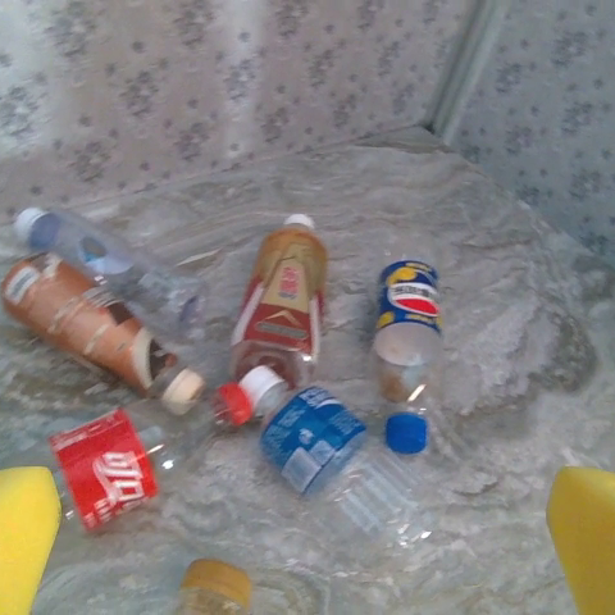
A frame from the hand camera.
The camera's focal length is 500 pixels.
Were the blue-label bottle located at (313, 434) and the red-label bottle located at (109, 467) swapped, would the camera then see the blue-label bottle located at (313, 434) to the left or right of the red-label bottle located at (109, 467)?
left
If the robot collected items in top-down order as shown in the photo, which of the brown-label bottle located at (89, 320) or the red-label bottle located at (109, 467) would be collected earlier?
the brown-label bottle
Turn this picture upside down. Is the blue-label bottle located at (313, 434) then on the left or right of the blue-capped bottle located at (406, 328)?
right
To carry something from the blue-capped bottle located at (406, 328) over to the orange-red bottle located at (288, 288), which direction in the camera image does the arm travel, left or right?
left
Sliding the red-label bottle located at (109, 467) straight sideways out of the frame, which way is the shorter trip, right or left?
left
